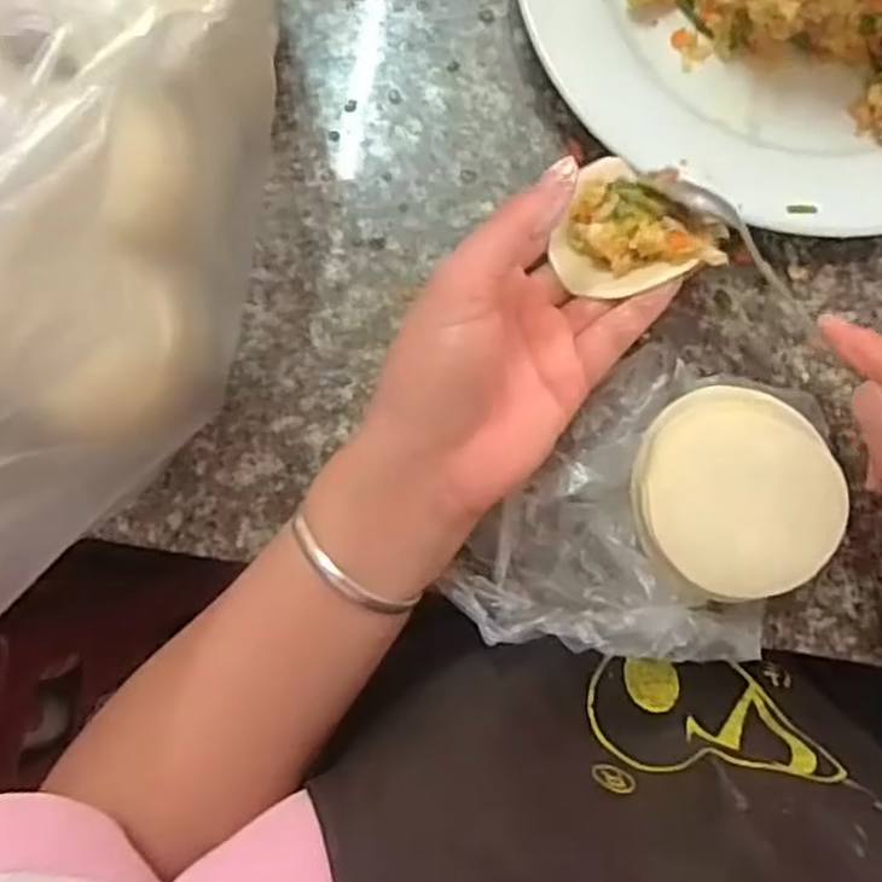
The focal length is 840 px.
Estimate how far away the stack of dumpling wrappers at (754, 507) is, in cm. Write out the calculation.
Endpoints: (631, 495), (849, 495)
True span ≈ 8.4 cm
Span in pixels = 849 - 631 = 218 px
Depth = focal length × true span / span in pixels = 840 × 8.4 / 218 = 32.4 cm
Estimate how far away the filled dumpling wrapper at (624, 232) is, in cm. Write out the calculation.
Endpoints: (550, 236), (727, 235)
True span ≈ 6.5 cm
Span in pixels = √((727 - 550)² + (236 - 235)²) = 177 px
Depth = focal length × true span / span in pixels = 840 × 6.5 / 177 = 30.8 cm
